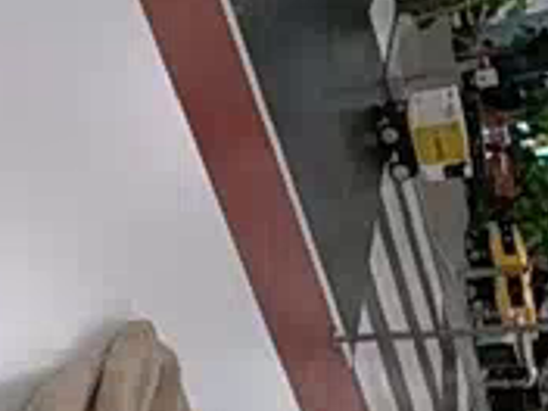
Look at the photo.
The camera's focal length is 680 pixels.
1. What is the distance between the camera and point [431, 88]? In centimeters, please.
598.5 cm
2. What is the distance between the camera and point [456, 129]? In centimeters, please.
562.8 cm
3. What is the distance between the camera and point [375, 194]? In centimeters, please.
533.5 cm
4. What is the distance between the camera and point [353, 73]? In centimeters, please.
538.4 cm
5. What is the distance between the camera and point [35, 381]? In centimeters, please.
39.2 cm
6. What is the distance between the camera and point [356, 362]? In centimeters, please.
414.3 cm
